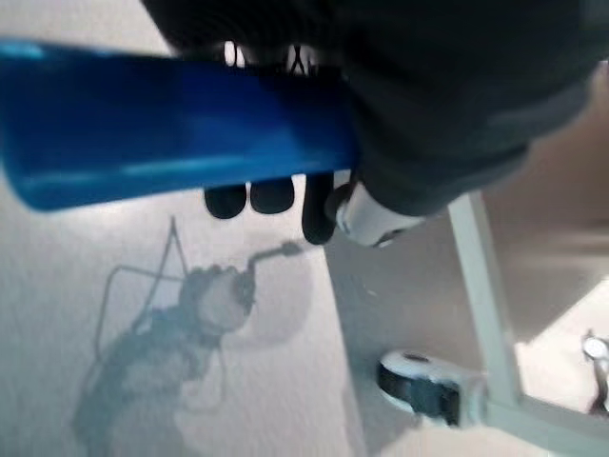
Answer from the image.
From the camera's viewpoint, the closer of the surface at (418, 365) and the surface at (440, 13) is the surface at (440, 13).
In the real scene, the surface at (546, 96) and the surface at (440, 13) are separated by 0.024 m, point to point.
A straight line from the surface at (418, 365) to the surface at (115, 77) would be 0.436 m long.
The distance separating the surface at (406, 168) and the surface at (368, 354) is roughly 0.437 m.
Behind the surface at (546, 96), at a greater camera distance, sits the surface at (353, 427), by 0.381 m.
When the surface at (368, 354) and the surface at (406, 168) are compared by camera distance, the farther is the surface at (368, 354).
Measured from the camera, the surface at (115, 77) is 0.066 m away.
